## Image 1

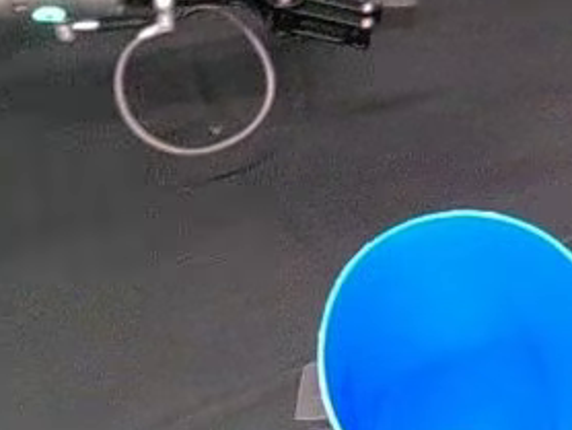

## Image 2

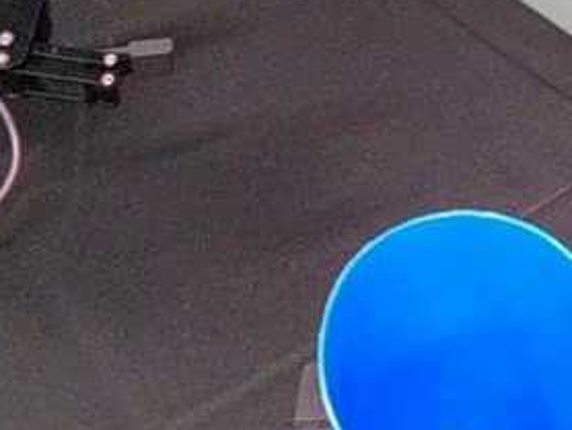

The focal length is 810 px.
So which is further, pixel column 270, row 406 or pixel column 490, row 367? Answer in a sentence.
The farther one is pixel column 270, row 406.
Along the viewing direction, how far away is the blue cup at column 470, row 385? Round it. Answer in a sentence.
The depth is 20 centimetres.
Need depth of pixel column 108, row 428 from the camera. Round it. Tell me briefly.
Estimated at 36 centimetres.
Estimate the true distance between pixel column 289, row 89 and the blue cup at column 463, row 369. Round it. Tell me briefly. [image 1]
36 centimetres
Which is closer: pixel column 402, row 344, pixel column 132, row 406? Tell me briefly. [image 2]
Pixel column 402, row 344.
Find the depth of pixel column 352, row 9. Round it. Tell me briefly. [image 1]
About 40 centimetres from the camera.
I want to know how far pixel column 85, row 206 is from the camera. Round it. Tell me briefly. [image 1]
47 centimetres, roughly.
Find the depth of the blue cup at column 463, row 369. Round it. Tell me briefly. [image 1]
Maybe 19 centimetres.
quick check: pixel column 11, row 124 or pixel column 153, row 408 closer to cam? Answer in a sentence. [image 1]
The closer one is pixel column 153, row 408.
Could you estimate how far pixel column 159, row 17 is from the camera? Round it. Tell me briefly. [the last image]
55 centimetres, roughly.
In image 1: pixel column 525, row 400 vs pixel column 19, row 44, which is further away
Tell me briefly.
Pixel column 19, row 44, by depth.
